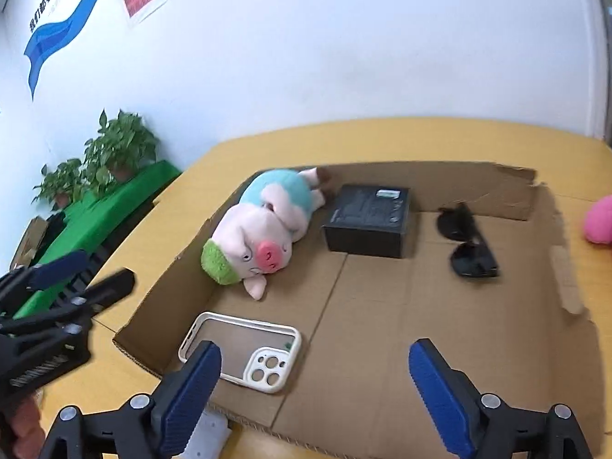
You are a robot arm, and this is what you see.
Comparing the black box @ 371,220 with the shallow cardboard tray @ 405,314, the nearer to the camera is the shallow cardboard tray.
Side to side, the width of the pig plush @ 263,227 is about 9.0 cm.
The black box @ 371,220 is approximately 9.9 cm in width.
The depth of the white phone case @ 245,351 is 29.8 cm.
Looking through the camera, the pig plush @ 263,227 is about 31.7 cm away.
